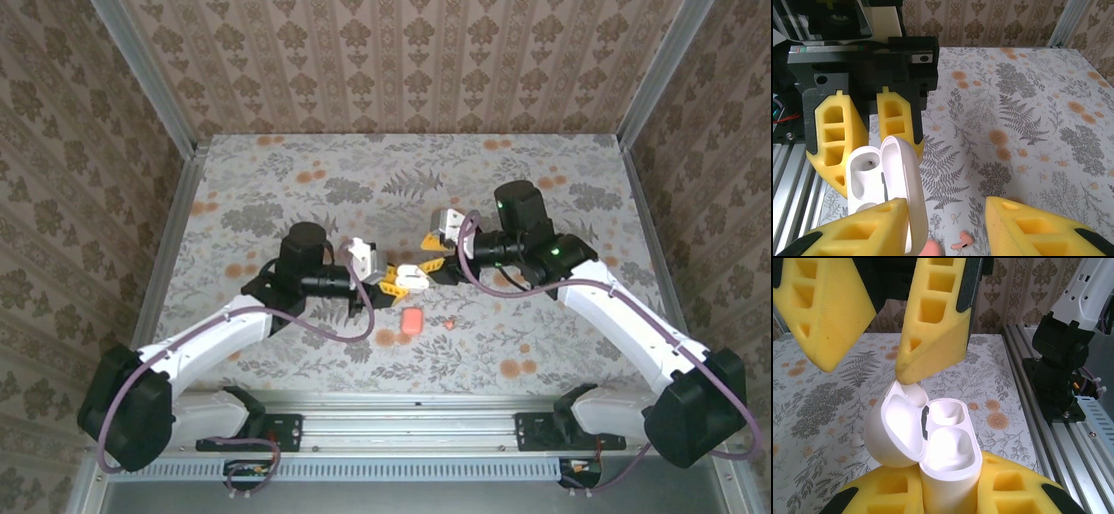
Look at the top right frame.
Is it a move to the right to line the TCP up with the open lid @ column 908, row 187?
no
